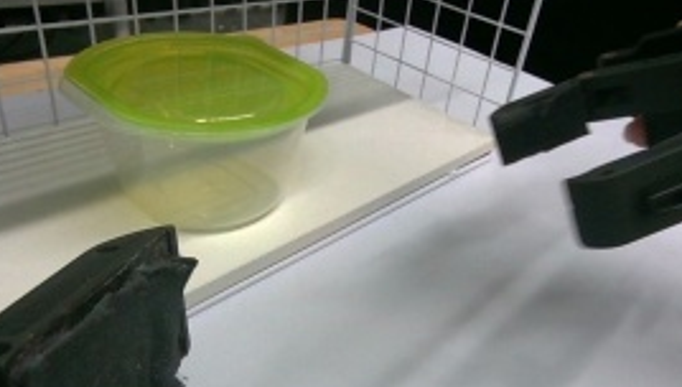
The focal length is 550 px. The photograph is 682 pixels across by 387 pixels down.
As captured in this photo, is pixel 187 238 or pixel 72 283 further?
pixel 187 238

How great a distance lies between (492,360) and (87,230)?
0.186 meters

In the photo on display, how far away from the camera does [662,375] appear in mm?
234

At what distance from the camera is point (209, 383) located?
0.208m

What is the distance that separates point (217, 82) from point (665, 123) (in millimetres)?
202

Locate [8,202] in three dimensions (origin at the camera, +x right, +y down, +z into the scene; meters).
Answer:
(-0.147, 0.005, 0.263)

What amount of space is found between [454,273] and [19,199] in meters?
0.206

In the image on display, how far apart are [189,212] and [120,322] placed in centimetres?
18.5

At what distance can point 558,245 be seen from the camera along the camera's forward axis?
312mm

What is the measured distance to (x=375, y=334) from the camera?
0.238 m

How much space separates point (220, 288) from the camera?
0.799 ft

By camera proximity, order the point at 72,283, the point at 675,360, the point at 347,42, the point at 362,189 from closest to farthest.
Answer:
1. the point at 72,283
2. the point at 675,360
3. the point at 362,189
4. the point at 347,42

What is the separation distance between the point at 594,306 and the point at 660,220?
0.136 metres

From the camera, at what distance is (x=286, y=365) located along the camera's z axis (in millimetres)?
219

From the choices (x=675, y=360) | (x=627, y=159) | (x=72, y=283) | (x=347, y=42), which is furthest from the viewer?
(x=347, y=42)

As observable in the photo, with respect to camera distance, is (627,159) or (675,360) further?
(675,360)

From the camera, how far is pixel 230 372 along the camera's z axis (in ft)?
0.701

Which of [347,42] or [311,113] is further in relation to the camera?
[347,42]

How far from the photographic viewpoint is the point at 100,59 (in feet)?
0.835

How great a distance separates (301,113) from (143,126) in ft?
0.203

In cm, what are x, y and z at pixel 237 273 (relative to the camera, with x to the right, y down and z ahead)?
(-4.5, 3.6, 24.8)

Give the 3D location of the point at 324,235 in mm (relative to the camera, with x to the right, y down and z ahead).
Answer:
(-8, 22, 285)

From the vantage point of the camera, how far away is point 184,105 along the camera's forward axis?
256mm
